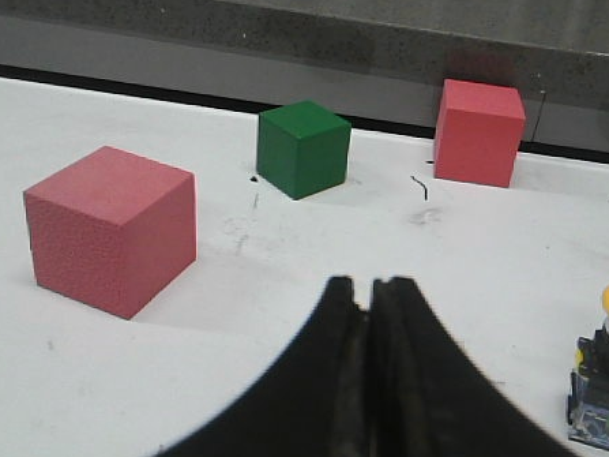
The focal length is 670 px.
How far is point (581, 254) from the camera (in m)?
0.448
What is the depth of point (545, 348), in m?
0.362
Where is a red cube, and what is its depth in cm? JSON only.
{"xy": [480, 131], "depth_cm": 49.2}
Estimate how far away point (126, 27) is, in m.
0.552
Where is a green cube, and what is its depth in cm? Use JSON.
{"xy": [303, 149], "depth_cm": 44.5}
